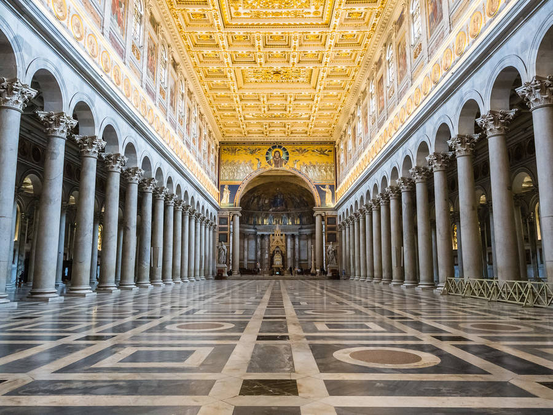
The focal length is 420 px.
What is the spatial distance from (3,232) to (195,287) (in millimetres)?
12936

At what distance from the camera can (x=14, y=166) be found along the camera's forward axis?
10.7 meters

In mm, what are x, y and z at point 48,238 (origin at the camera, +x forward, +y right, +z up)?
(12562, -6884, -929)

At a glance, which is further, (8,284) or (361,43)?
(361,43)

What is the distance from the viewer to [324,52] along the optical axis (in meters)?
28.5

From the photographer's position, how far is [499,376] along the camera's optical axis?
143 inches

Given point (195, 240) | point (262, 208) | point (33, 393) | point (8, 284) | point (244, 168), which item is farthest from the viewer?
point (262, 208)

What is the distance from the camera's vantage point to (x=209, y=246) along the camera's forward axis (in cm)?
4316

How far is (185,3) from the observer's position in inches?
923

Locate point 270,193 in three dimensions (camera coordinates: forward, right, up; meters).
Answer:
(57.38, -0.81, 1.87)

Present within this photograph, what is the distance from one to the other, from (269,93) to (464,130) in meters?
21.8

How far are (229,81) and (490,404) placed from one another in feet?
105

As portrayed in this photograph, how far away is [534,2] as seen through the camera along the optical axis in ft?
35.0

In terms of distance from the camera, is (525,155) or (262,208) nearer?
(525,155)

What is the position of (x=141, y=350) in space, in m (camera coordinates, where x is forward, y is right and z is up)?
(4.84, -1.58, -1.66)

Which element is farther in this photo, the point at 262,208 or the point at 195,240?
the point at 262,208

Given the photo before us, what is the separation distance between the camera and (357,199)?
34438mm

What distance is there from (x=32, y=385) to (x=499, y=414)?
11.4 ft

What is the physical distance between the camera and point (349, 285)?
24.9 metres

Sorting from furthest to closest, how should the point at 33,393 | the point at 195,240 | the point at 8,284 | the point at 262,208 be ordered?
the point at 262,208 > the point at 195,240 > the point at 8,284 > the point at 33,393

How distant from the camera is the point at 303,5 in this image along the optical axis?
23.7 meters

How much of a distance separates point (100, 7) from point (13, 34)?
20.3ft

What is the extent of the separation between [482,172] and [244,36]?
1719 centimetres
